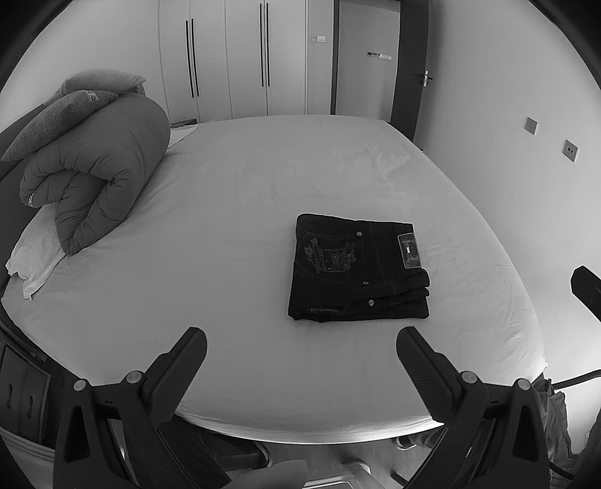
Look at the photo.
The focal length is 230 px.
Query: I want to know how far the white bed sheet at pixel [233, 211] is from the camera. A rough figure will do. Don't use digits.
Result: Six hundred three millimetres
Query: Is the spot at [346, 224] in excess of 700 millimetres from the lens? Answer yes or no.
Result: No
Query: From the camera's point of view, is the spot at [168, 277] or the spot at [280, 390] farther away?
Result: The spot at [168, 277]
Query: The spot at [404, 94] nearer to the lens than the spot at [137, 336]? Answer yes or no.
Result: No
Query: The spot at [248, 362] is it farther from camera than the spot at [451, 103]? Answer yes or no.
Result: No
